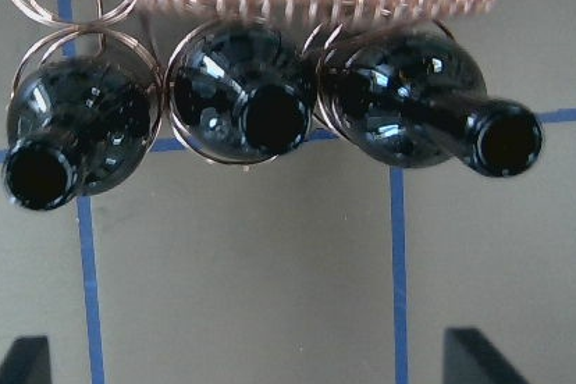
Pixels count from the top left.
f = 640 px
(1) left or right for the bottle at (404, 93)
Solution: Right.
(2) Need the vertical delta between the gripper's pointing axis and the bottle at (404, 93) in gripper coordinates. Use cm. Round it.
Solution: Up 5 centimetres.
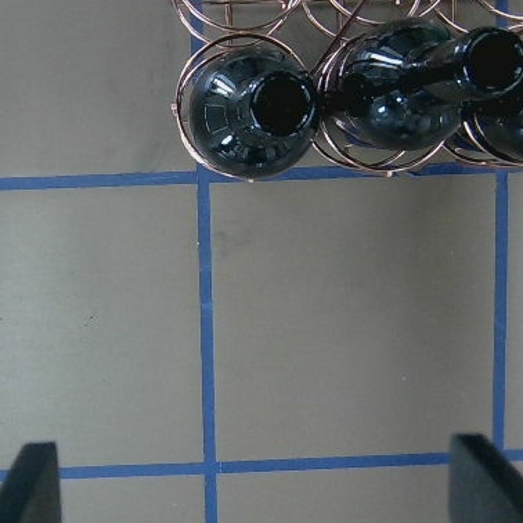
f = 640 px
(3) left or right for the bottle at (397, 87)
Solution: Right.
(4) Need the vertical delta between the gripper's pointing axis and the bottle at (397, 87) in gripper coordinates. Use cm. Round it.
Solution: Up 11 centimetres.
